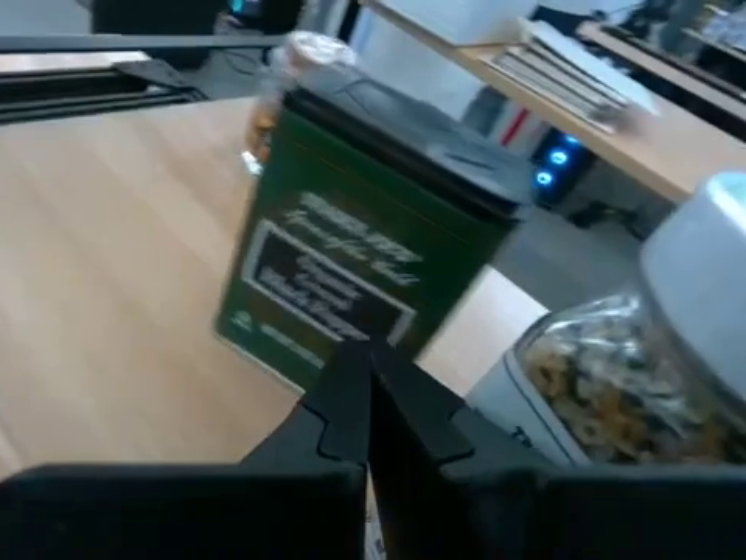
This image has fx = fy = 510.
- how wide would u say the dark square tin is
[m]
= 0.055
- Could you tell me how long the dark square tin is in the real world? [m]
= 0.085
